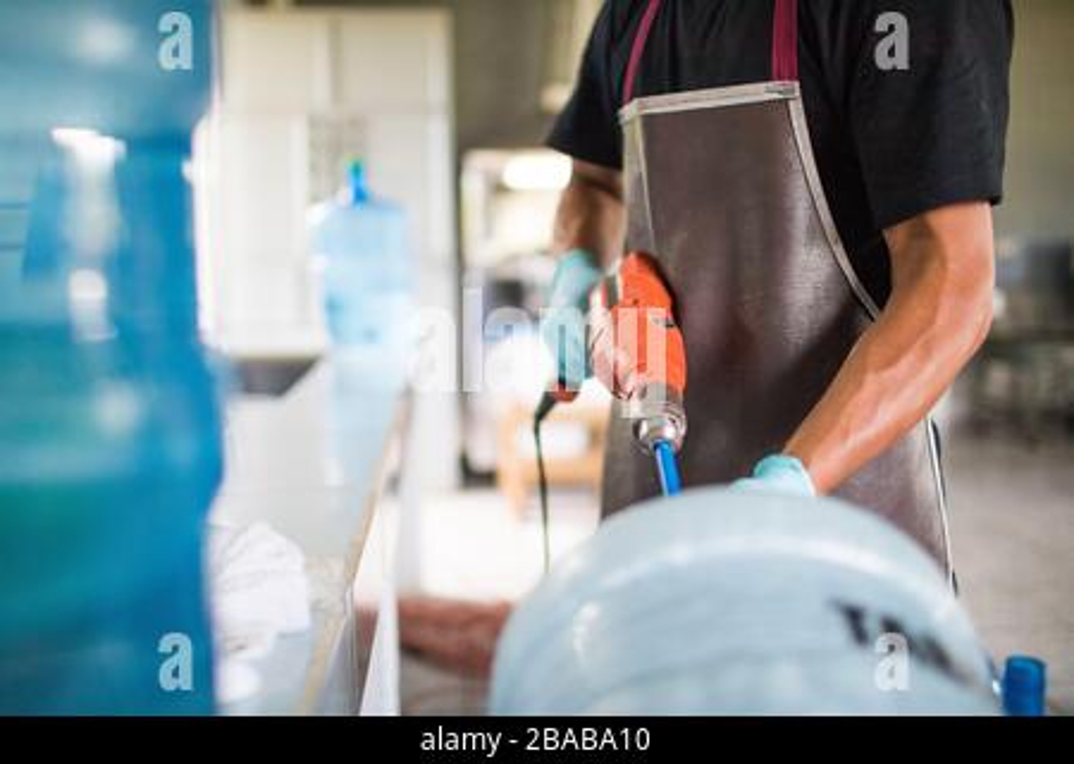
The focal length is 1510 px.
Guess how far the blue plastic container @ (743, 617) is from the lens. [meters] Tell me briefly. Depth: 1.05 metres.
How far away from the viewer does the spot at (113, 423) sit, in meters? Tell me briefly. Estimated at 1.08 metres.
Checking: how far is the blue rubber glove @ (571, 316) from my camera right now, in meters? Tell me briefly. Depth: 1.88 metres.
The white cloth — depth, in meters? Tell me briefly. It's about 1.38 metres away.
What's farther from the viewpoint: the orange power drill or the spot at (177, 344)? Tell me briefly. The orange power drill lies farther out.
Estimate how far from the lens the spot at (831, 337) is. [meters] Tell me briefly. Maybe 1.63 metres.
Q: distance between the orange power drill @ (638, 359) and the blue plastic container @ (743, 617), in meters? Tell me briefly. I'd say 0.52 metres.
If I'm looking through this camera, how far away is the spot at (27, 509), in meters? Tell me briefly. Looks like 1.07 metres.
